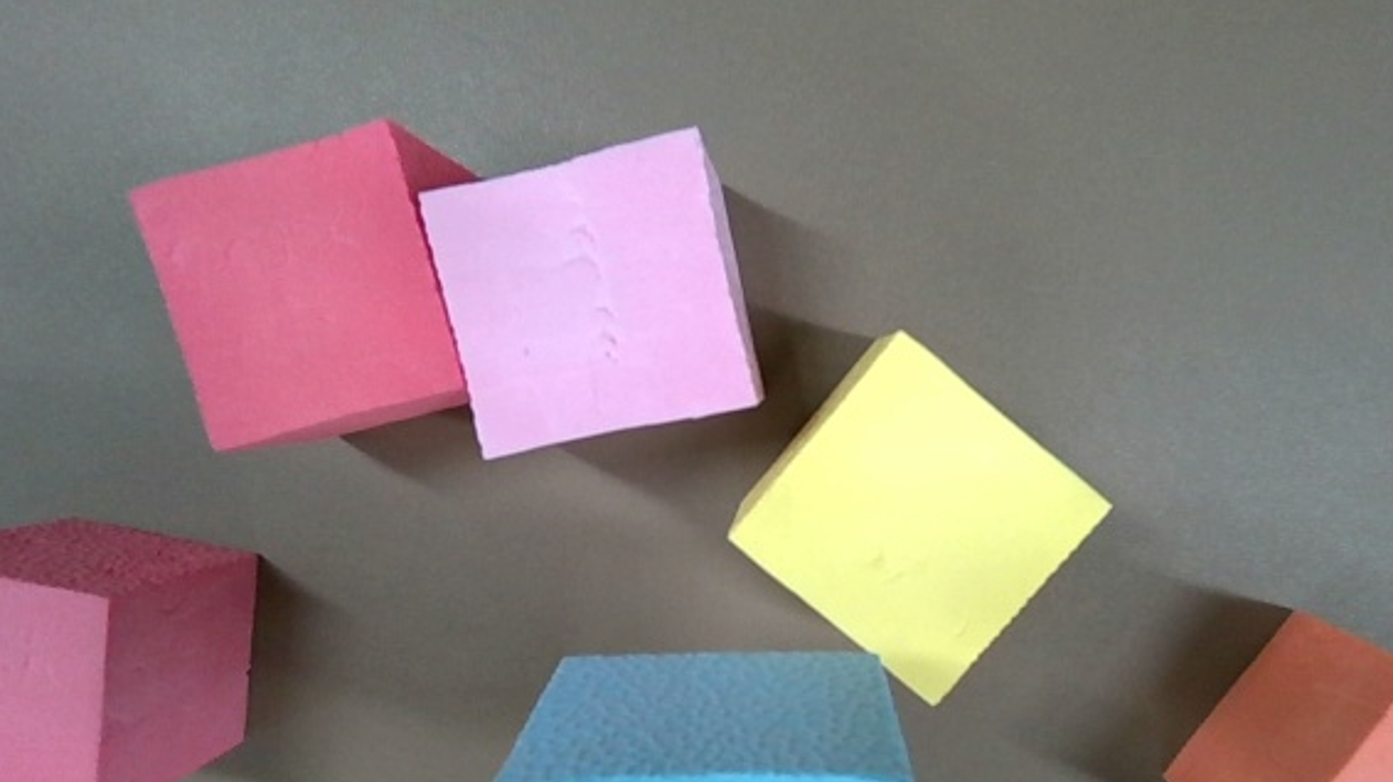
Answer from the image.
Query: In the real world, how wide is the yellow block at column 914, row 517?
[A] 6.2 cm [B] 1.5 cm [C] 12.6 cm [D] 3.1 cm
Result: A
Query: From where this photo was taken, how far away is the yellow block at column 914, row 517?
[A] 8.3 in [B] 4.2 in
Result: A
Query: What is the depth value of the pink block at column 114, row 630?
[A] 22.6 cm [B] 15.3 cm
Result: A
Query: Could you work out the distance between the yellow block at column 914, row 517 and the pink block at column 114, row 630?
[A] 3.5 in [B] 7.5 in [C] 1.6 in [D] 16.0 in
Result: B
